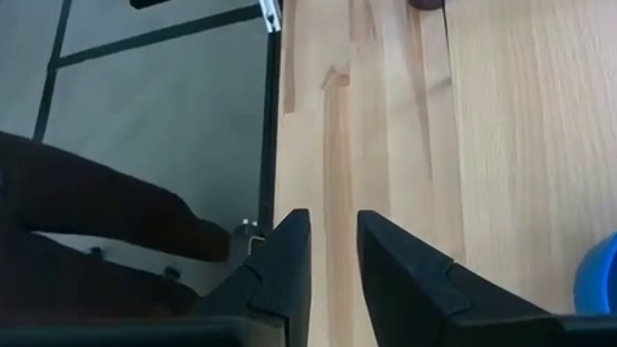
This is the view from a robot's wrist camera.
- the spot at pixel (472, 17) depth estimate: 0.329 m
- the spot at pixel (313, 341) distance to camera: 0.455 m
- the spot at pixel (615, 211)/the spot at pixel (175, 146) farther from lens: the spot at pixel (175, 146)
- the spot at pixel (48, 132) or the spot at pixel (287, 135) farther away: the spot at pixel (48, 132)
